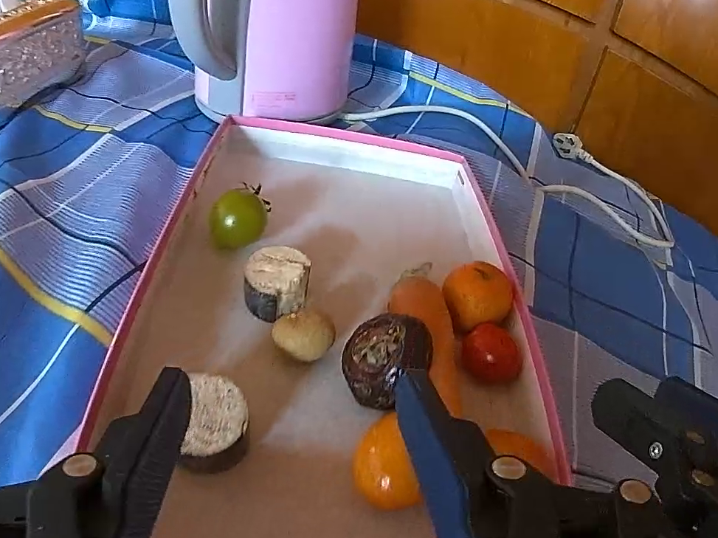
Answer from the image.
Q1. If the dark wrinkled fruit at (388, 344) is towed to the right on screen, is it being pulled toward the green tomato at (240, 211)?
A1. no

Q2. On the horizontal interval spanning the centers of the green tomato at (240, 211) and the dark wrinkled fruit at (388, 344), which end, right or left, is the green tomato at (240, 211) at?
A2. left

